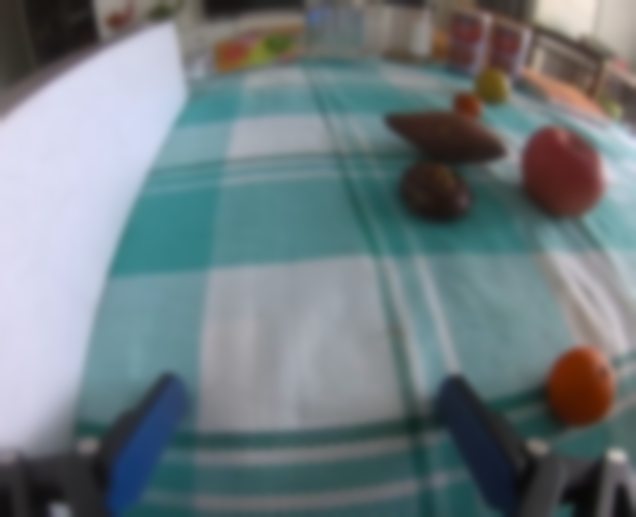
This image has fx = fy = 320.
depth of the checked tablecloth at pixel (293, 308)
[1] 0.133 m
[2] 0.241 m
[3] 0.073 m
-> 1
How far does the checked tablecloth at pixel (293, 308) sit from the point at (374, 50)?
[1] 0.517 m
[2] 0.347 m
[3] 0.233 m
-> 1
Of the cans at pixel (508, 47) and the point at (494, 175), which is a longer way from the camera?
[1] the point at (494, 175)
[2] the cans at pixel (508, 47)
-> 2
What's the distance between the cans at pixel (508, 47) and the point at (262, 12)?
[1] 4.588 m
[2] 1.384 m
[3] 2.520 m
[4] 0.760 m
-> 3
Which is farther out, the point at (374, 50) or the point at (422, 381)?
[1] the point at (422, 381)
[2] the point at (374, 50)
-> 2
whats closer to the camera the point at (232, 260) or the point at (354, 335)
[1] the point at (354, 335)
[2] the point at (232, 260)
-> 1
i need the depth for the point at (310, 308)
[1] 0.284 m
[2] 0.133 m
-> 2
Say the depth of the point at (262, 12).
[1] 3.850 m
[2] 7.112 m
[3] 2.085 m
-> 3
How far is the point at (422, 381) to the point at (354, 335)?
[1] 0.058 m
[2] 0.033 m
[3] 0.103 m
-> 2
